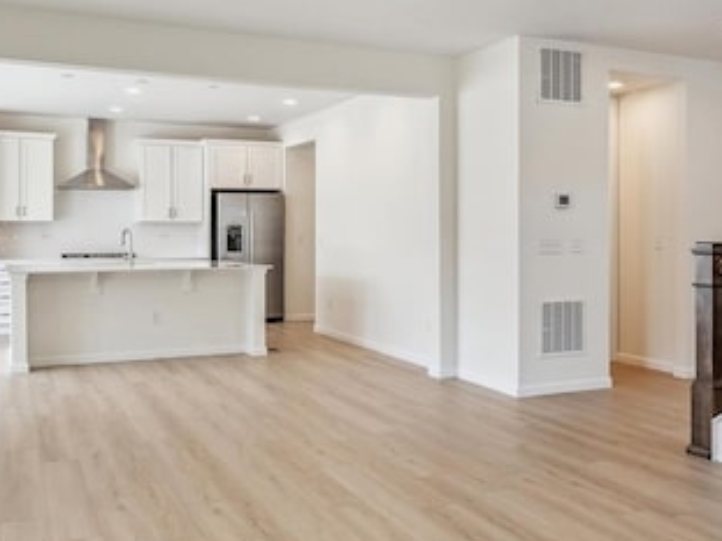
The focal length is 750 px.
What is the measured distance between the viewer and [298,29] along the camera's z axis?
5.39 m

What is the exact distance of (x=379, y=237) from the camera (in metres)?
7.78

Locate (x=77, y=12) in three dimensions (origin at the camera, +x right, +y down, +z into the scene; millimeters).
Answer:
(-1894, -1731, 4949)

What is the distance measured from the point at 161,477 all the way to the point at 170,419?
1177 millimetres

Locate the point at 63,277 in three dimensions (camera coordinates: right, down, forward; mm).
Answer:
(-2702, 50, 6922)

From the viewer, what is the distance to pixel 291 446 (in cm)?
445

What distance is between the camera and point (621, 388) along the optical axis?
238 inches

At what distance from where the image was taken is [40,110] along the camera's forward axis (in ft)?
30.5

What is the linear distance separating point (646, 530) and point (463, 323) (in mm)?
3276

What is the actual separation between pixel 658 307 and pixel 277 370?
11.3ft

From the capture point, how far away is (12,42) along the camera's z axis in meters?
4.85

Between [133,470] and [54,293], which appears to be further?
[54,293]

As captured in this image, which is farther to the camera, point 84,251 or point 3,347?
point 84,251

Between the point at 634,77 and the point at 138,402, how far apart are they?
4.82 m

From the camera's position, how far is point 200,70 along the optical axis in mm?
5371

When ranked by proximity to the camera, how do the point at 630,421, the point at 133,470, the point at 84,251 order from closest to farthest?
the point at 133,470 → the point at 630,421 → the point at 84,251

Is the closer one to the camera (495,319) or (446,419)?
(446,419)

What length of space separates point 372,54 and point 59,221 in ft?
18.7

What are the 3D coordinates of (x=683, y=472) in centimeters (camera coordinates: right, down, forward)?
(168, 104, 397)

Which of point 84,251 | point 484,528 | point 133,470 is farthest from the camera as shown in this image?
point 84,251

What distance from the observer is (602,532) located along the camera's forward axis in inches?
126

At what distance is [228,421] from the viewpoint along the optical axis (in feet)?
16.4

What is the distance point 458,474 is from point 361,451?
0.65 m
